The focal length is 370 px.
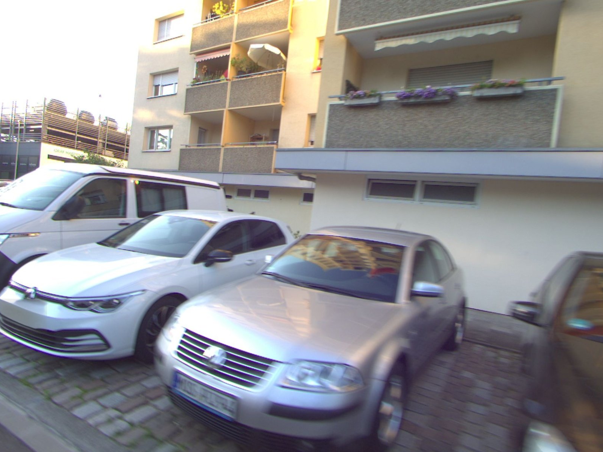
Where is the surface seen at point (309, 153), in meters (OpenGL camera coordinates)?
(0.19, 1.60, -8.58)

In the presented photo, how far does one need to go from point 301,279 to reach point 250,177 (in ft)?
36.8

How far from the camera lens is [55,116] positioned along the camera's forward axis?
115 ft

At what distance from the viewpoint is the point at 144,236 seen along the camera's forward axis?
4535 millimetres

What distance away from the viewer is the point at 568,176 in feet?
20.4

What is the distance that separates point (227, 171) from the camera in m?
15.8

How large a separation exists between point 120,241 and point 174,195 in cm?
206

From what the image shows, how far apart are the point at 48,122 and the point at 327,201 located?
40.6 meters

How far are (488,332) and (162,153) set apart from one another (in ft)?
56.7

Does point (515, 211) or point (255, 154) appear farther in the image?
point (255, 154)

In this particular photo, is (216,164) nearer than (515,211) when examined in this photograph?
No

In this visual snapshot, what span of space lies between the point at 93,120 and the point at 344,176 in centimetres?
3892

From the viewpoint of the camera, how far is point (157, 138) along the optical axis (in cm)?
1978

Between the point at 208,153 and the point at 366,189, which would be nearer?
the point at 366,189

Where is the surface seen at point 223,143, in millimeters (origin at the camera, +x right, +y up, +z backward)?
(-3363, 3406, -16036)

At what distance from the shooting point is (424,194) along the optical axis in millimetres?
8136

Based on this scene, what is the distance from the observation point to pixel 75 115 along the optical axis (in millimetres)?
36533

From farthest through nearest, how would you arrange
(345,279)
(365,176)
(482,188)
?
(365,176)
(482,188)
(345,279)

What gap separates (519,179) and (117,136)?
4213 cm

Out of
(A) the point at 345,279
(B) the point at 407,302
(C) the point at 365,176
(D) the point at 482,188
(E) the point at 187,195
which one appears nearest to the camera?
(B) the point at 407,302

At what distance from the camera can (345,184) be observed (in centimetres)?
899

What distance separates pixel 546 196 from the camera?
7001 millimetres

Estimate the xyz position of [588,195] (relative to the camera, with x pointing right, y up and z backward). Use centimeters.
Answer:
(506, 52, -671)
